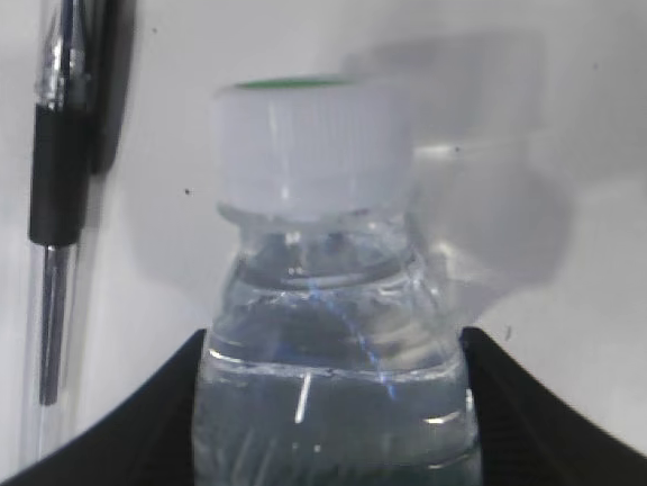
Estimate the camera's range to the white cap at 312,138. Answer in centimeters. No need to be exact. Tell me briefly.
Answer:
Around 12 cm.
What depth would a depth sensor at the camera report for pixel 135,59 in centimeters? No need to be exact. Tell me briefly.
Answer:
About 11 cm.
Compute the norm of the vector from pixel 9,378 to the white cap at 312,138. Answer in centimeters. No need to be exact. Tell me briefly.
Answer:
About 10 cm, straight-line.
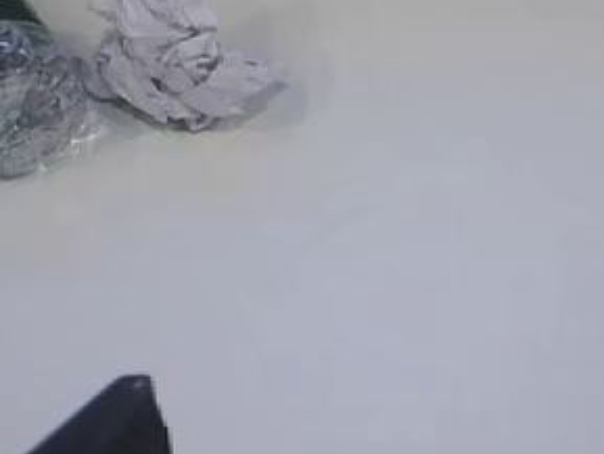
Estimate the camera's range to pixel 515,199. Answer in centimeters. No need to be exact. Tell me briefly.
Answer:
Around 42 cm.
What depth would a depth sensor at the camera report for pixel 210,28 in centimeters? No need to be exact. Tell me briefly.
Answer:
About 40 cm.
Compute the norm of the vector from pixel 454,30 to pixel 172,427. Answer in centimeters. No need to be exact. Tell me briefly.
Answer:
About 24 cm, straight-line.
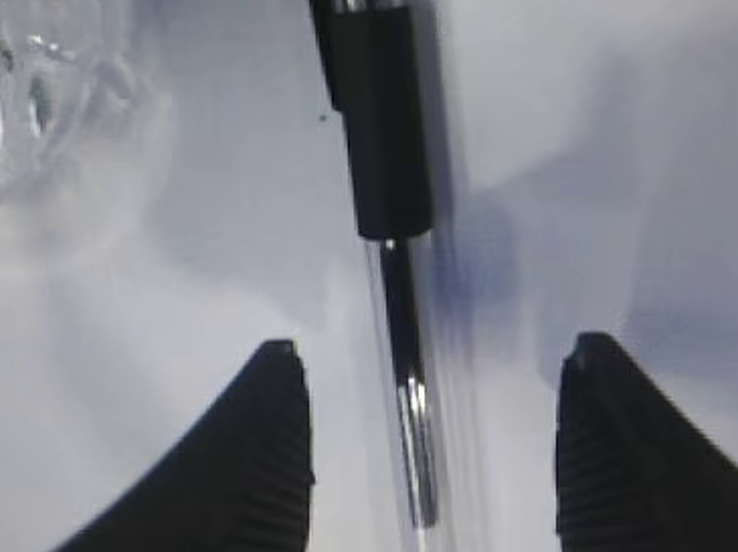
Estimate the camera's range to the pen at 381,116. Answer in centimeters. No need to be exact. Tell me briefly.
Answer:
Around 12 cm.
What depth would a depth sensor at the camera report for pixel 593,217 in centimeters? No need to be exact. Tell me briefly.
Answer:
About 13 cm.
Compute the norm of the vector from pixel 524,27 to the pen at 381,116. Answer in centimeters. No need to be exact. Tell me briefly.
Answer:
About 2 cm, straight-line.
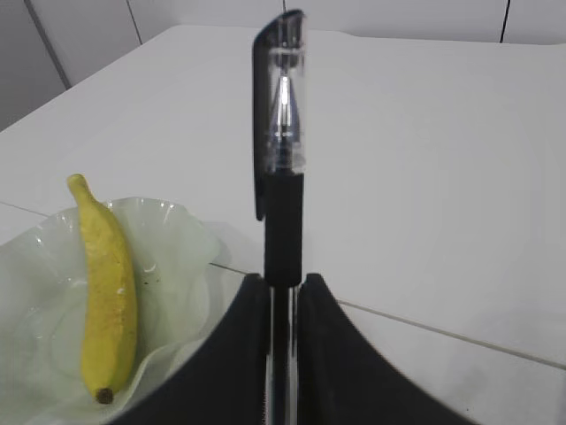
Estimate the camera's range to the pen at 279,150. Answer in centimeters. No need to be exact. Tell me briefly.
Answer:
Around 10 cm.
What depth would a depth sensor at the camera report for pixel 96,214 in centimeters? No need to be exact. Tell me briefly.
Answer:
About 40 cm.
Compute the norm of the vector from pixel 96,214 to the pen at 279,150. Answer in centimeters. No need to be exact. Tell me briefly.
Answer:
About 35 cm, straight-line.
